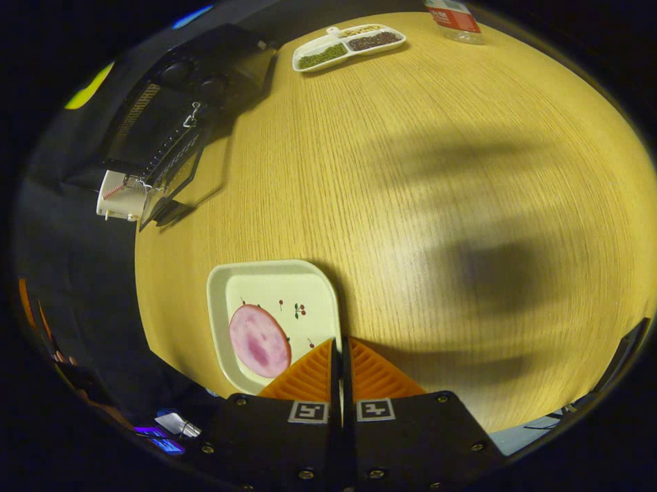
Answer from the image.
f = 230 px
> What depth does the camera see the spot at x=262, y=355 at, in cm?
16.4 centimeters
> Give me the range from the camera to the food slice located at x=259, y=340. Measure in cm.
16.7 centimeters
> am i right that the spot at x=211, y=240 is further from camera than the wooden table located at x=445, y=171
yes
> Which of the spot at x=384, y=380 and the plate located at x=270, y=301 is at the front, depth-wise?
the spot at x=384, y=380
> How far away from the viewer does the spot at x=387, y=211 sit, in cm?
13.1 centimeters
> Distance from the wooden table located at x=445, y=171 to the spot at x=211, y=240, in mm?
242 millimeters
